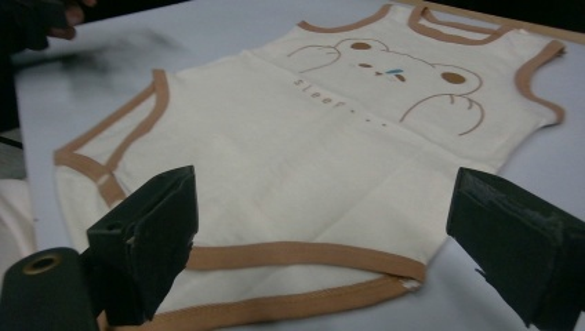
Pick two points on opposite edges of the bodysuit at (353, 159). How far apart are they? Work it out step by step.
True size ~ 34.8 cm
Edge pixels: (65, 218), (561, 118)
Size in pixels = sqrt((561 - 65)**2 + (218 - 118)**2) = 506 px
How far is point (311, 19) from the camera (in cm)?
41.6
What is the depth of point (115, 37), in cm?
41.7
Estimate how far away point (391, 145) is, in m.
0.212
